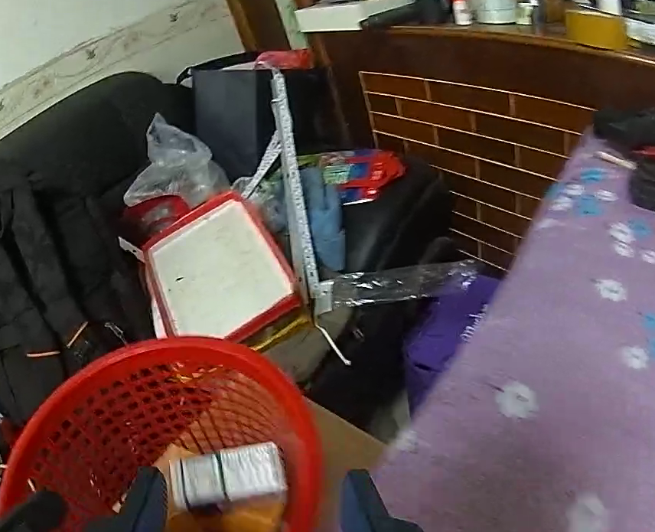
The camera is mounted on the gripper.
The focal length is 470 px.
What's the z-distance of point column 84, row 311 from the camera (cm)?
68.9
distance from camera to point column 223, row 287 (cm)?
74.7
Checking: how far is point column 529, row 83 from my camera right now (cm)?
74.3
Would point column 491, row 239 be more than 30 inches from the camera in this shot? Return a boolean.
true
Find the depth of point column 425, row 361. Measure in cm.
88.5
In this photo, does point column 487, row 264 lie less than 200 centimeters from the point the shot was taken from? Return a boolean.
true
